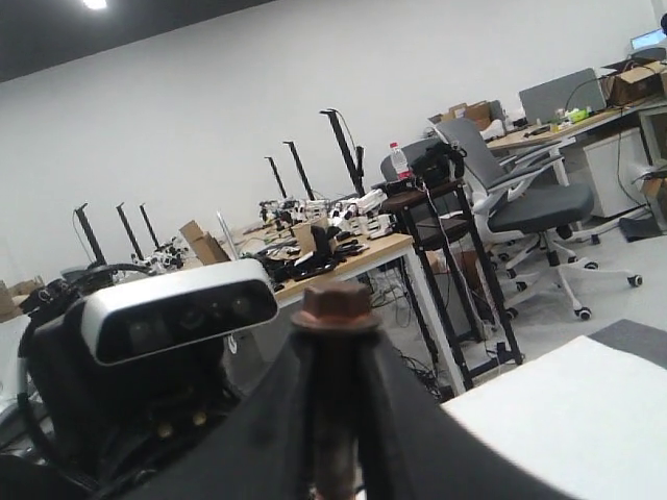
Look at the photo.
I want the one farther from the camera, the box at [626, 85] or the rusty bolt at [335, 306].
Options: the rusty bolt | the box
-> the box
Planning a pinch grasp on the rusty bolt at [335, 306]: how wide is it?
-> 0.01 m
